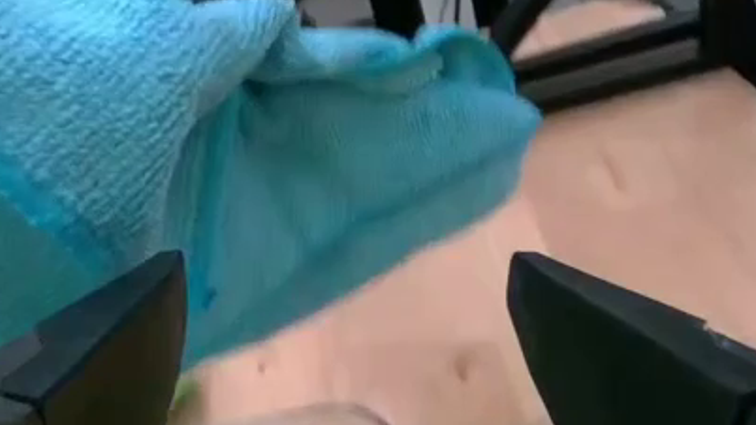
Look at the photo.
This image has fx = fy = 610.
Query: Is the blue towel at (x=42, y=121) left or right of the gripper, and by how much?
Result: It's 5.5 cm to the left.
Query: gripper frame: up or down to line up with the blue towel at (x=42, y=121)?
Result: Go up.
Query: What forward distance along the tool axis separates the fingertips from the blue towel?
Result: Around 0.7 cm to go.
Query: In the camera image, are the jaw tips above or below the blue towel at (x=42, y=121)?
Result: The jaw tips appear below the blue towel at (x=42, y=121) in the camera image.
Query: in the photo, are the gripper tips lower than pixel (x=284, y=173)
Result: Yes.
